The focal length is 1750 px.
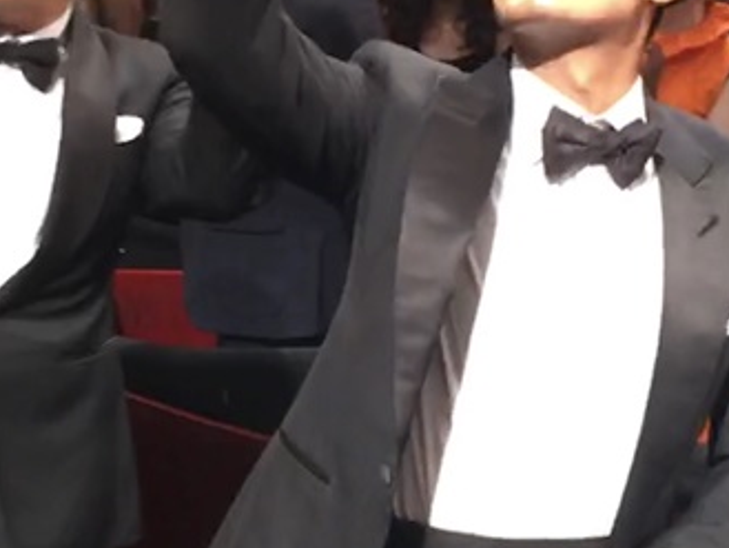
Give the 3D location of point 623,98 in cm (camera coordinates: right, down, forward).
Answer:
(25, -17, 169)

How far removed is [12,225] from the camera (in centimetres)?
202

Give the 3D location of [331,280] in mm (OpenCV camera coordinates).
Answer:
(-71, 14, 3734)

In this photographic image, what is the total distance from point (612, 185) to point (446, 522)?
344 mm

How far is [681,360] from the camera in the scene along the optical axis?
1.62 m

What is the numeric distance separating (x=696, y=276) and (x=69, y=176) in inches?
29.5

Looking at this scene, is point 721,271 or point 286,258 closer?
point 721,271

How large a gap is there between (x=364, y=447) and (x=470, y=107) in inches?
12.7

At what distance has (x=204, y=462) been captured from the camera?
126 inches

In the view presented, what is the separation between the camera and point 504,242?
1614 mm

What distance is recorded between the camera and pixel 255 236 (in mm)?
3700

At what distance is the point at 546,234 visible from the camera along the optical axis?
162 centimetres

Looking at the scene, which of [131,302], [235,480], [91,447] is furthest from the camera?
[131,302]

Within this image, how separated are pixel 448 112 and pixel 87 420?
27.3 inches

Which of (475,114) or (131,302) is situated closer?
(475,114)

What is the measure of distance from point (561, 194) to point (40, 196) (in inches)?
27.0

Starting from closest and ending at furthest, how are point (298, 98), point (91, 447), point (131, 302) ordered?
point (298, 98) < point (91, 447) < point (131, 302)

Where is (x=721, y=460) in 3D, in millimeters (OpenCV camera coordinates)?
(348, 181, 1768)

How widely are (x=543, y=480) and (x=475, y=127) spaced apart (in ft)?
1.07

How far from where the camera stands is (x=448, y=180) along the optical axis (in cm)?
158

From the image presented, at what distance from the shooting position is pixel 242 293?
12.3ft

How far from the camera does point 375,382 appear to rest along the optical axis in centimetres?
156

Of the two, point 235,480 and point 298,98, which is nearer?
point 298,98
